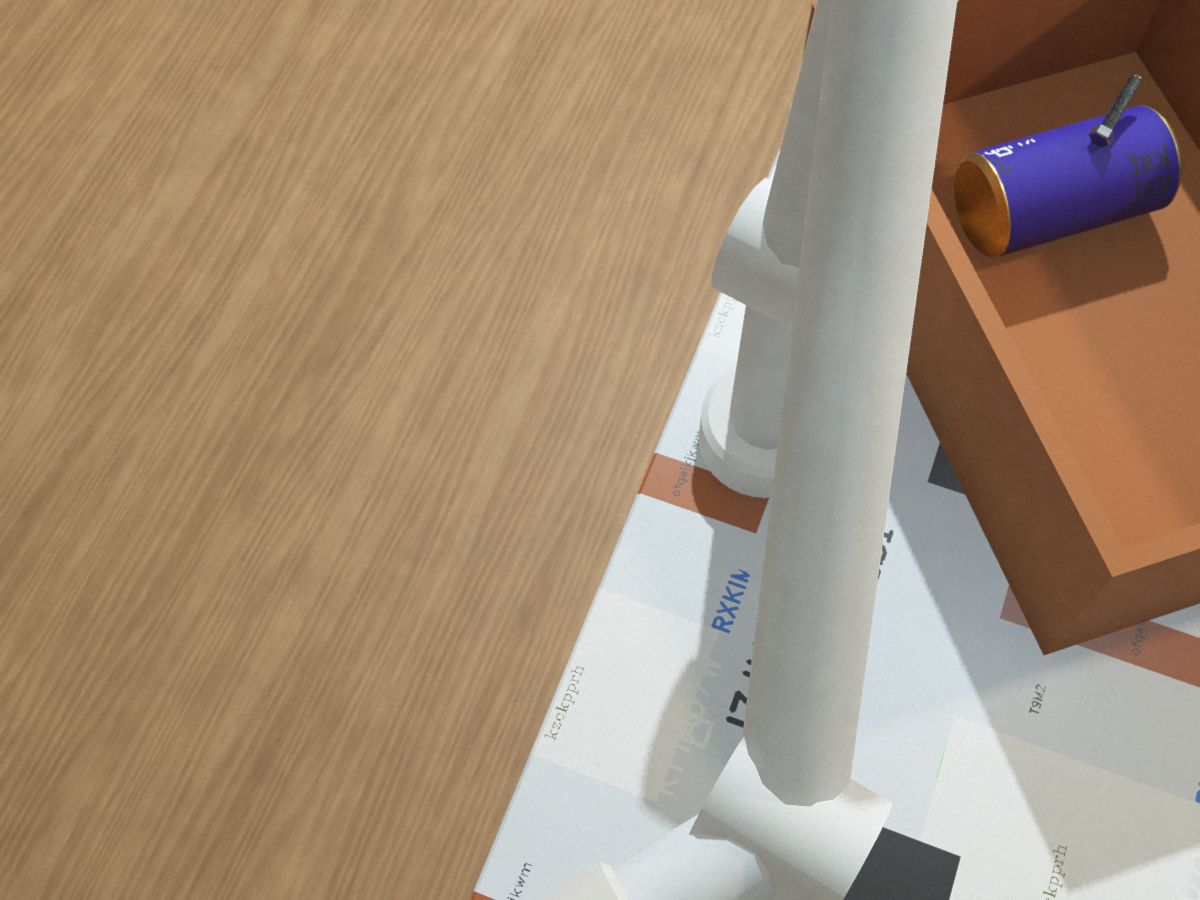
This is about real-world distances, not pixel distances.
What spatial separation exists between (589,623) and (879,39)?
0.393 meters

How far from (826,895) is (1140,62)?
665 millimetres

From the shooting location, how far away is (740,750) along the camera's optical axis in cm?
55.5

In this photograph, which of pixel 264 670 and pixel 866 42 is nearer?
pixel 866 42

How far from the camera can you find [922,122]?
19.65 inches

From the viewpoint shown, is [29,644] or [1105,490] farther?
[29,644]

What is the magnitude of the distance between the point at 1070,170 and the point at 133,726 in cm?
114.0

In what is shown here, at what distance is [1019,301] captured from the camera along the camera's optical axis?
871 mm

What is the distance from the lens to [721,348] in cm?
86.2

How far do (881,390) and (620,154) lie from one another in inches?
54.67

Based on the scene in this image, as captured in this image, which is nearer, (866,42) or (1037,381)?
(866,42)

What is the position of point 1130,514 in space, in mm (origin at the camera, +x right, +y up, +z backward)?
(305, -37, -807)

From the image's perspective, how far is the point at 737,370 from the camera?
75.0cm

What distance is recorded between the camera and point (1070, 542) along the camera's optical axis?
2.294 ft

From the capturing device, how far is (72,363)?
1.721 metres

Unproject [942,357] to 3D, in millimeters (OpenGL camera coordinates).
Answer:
(193, 52, -790)

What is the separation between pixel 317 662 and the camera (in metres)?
1.549

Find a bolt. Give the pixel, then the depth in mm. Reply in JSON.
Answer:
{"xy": [1108, 124], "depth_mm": 835}
